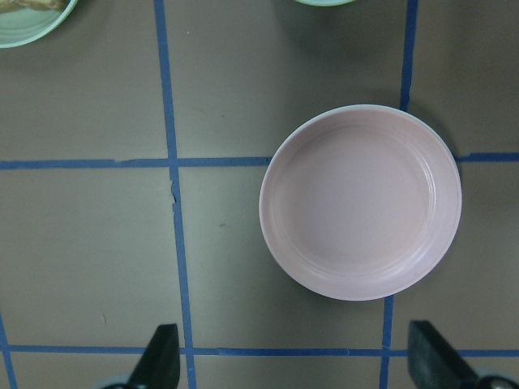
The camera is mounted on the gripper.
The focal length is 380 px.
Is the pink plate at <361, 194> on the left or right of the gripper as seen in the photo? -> Right
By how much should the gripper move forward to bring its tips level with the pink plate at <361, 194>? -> About 9.5 inches
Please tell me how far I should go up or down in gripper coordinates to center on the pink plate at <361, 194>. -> 1.3 inches up
